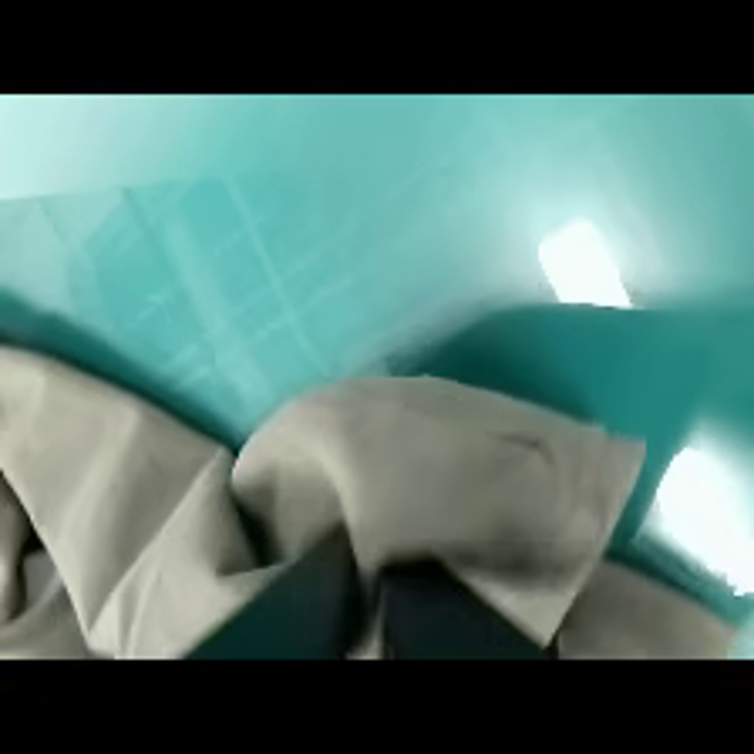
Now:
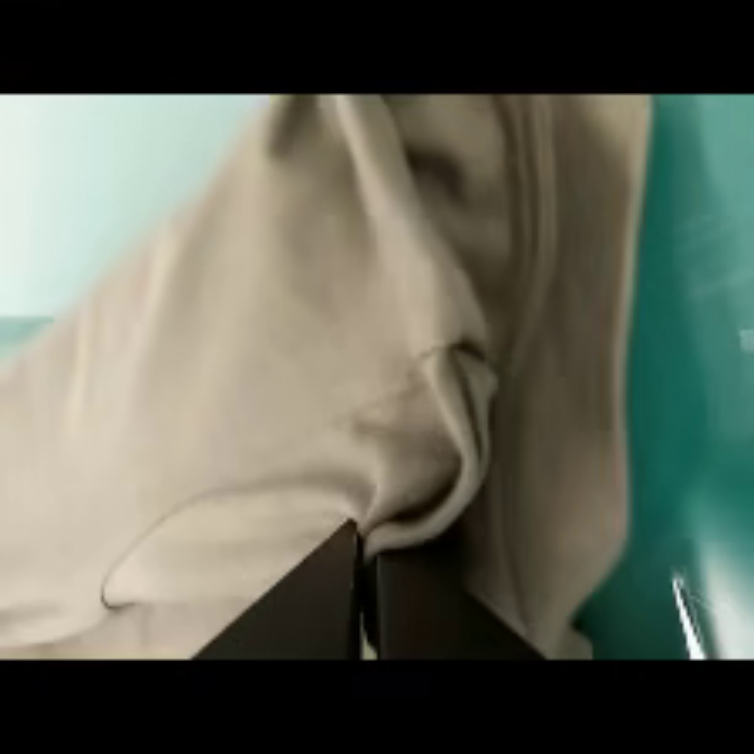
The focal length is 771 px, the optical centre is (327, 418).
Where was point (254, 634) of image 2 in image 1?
on the gripper
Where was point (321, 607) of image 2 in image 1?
on the gripper
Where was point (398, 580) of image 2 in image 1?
on the gripper
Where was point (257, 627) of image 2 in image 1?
on the gripper
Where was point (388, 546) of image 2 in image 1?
on the gripper
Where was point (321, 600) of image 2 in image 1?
on the gripper
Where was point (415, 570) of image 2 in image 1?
on the gripper
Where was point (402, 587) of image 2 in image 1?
on the gripper
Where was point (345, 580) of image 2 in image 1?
on the gripper
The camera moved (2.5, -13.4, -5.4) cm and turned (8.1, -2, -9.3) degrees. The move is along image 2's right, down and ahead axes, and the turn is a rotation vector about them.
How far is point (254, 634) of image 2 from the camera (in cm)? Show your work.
Same point in image 1: it moves with the camera, so can't triangulate
Estimated depth ≈ 11.0 cm
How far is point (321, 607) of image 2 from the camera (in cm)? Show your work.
Same point in image 1: it moves with the camera, so can't triangulate
Estimated depth ≈ 11.8 cm
